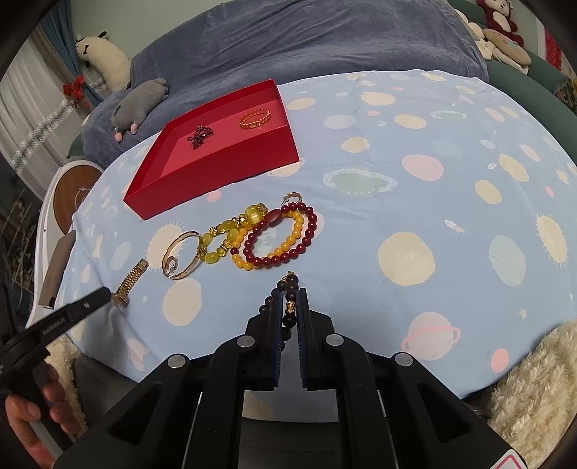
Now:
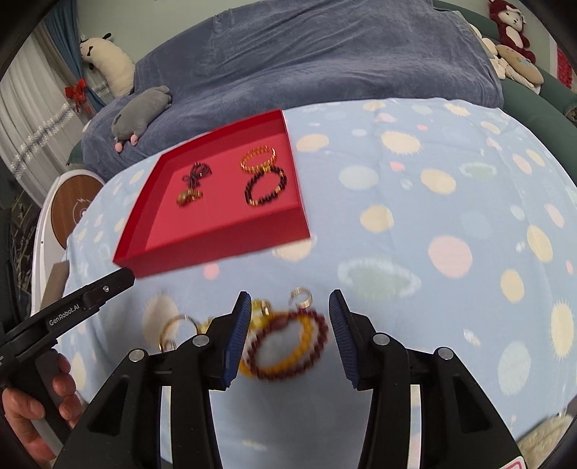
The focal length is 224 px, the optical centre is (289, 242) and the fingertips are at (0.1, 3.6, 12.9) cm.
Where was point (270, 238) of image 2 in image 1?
[265, 162]
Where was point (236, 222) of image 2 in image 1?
[237, 143]
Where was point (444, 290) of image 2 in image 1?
[419, 189]
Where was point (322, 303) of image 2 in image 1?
[310, 202]
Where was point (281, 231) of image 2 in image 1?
[274, 152]
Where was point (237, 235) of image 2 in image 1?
[237, 156]
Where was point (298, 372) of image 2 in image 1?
[291, 257]
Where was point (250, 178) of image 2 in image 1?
[248, 131]
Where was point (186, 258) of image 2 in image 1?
[192, 188]
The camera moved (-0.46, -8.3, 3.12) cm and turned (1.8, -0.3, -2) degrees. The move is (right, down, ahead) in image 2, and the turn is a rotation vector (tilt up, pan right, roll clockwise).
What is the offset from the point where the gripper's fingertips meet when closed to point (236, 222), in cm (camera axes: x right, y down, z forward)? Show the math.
Same point in image 1: (237, 143)
Lens distortion: too large to triangulate
Depth ≈ 18.8 cm
Right of the camera ≈ -4.6 cm
Down from the camera ≈ -1.7 cm
From the fingertips = (right, down, depth) − fingertips = (-4.6, -1.7, 18.8) − (0.1, 3.6, 12.9) = (-4.7, -5.3, 5.9) cm
Between the fingers? no
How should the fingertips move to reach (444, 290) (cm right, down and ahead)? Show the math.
Same point in image 1: (419, 189)
Lens distortion: too large to triangulate
Depth ≈ 15.6 cm
Right of the camera ≈ 13.3 cm
Down from the camera ≈ 4.1 cm
From the fingertips = (right, down, depth) − fingertips = (13.3, 4.1, 15.6) − (0.1, 3.6, 12.9) = (13.2, 0.5, 2.7) cm
Between the fingers? no
